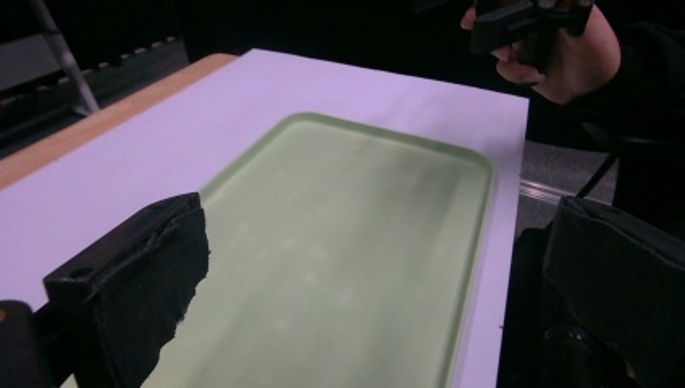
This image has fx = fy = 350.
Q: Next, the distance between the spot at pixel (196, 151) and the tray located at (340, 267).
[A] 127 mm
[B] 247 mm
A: B
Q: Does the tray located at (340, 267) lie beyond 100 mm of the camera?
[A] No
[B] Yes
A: B
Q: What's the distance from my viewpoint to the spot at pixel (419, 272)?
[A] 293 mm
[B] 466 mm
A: A
